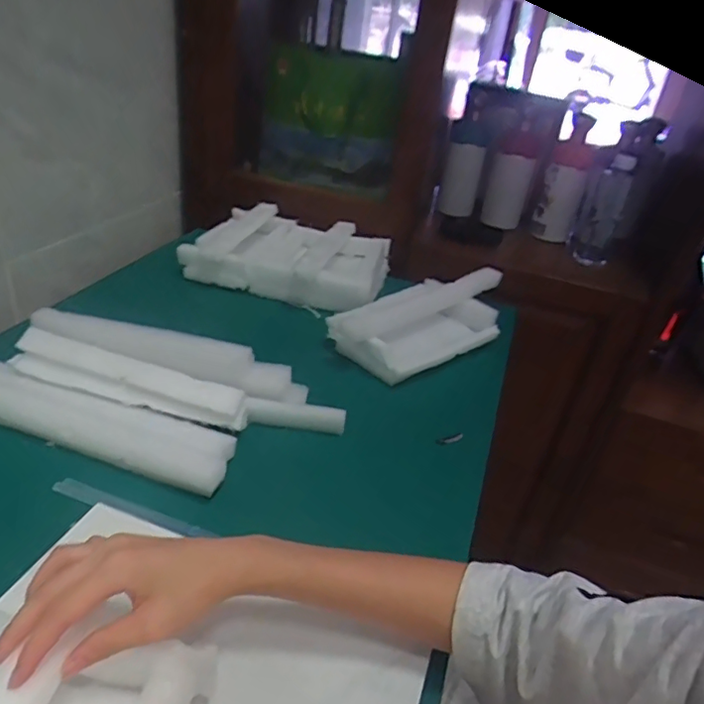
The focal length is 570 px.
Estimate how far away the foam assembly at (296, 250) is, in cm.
90.0
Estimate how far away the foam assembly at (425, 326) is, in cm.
76.3
